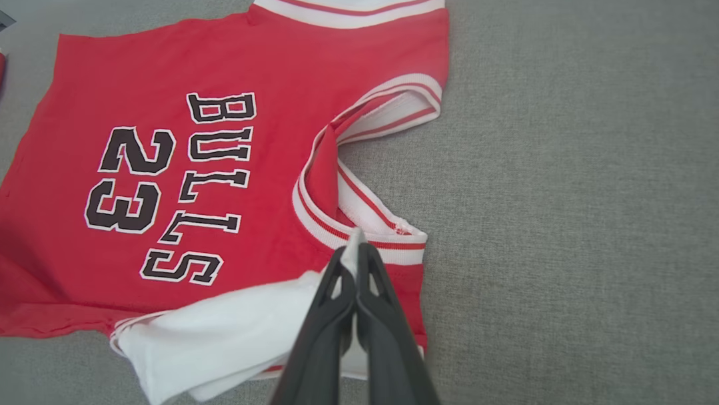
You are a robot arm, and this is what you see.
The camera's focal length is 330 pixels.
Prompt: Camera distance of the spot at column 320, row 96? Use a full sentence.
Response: Seen from the camera, the spot at column 320, row 96 lies at a depth of 22.5cm.

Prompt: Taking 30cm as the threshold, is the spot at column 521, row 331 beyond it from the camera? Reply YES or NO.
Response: NO

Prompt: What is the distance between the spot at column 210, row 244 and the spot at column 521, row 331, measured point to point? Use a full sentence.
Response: The estimated distance from the spot at column 521, row 331 to the spot at column 210, row 244 is 19.0cm.

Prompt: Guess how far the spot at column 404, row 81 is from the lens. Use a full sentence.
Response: Relative to the camera, the spot at column 404, row 81 sits at a depth of 19.7cm.

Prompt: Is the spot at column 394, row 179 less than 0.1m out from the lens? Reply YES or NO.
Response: NO

